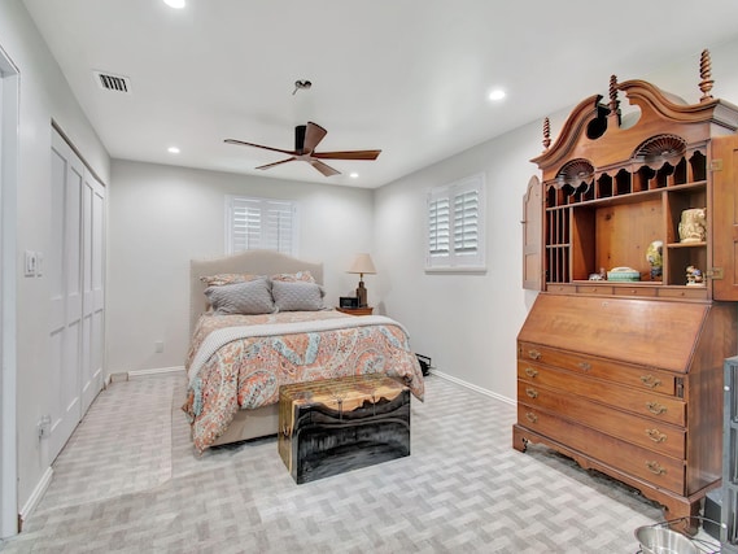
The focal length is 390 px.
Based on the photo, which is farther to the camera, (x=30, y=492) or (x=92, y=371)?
(x=92, y=371)

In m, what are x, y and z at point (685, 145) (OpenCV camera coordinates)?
(1.63, -0.68, 2.05)

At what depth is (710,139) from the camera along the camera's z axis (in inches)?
76.0

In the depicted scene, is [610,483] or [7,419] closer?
[7,419]

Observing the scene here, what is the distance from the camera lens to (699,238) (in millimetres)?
2050

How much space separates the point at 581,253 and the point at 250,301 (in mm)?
3020

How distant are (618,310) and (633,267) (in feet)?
1.58

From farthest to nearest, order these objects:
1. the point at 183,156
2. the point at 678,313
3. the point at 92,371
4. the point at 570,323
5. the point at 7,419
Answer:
the point at 183,156
the point at 92,371
the point at 570,323
the point at 678,313
the point at 7,419

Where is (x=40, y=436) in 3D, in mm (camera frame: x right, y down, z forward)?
(-1738, 844, 2003)

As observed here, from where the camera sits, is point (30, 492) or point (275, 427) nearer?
point (30, 492)

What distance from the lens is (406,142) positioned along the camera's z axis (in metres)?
3.79

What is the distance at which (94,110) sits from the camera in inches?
118

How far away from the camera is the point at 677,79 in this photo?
2392 millimetres

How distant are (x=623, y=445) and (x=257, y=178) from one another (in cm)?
460

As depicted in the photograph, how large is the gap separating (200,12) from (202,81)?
743mm

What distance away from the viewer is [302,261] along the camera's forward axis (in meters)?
5.16

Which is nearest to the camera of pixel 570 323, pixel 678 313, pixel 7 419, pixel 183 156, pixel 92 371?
pixel 7 419

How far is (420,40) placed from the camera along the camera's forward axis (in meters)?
2.14

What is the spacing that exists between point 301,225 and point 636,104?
12.8 ft

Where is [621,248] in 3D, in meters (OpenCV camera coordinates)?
(1.68, -0.19, 2.63)

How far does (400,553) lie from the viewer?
1.65 metres

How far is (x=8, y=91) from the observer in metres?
1.64

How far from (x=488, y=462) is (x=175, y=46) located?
3.10 m
